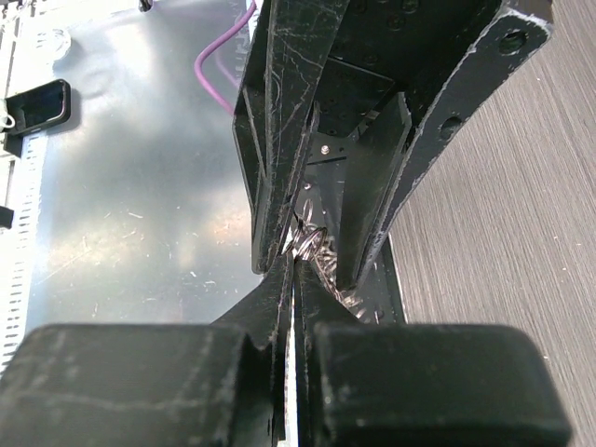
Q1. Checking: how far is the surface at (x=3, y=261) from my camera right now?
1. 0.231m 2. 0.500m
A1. 2. 0.500m

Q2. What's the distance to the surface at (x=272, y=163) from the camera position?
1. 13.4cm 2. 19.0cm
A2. 1. 13.4cm

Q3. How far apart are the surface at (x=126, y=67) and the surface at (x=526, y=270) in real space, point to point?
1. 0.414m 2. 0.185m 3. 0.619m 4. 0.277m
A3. 3. 0.619m

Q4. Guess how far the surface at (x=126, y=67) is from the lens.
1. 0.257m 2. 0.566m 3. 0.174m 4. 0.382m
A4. 2. 0.566m

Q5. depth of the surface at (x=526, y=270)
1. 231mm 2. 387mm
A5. 2. 387mm

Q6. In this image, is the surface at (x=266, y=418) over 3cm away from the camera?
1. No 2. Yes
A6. 2. Yes

